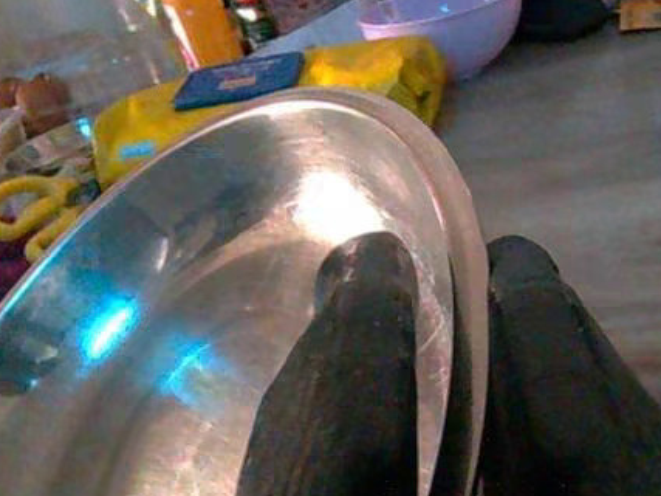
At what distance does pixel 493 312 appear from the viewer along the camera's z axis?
0.080 m

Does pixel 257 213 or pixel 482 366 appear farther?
pixel 257 213

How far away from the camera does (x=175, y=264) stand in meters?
0.196

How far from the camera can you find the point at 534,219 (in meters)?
0.292

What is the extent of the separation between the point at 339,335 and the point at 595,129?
12.84 inches

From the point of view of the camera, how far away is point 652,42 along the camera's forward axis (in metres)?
0.429

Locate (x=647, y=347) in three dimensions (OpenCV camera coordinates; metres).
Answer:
(0.109, 0.034, 0.209)

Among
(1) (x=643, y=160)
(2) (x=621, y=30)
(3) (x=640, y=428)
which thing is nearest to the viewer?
(3) (x=640, y=428)

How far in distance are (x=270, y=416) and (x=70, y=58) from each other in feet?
2.530

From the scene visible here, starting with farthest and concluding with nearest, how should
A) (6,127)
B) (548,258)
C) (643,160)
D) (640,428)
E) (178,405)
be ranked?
(6,127)
(643,160)
(178,405)
(548,258)
(640,428)

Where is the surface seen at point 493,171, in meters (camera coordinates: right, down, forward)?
(0.091, -0.043, 0.343)

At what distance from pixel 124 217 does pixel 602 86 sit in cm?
32.5

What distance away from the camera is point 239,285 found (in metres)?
0.186

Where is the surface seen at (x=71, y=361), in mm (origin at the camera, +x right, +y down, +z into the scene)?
(-76, 33, 192)

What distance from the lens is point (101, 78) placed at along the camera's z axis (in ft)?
2.384

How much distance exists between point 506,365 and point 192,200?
13.7cm

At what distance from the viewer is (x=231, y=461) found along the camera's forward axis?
157 mm

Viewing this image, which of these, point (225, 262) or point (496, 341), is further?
point (225, 262)

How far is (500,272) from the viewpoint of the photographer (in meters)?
0.084

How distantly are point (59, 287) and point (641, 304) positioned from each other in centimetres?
19.9

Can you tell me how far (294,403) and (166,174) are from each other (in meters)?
0.137

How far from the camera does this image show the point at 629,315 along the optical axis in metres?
0.224

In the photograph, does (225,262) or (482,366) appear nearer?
(482,366)
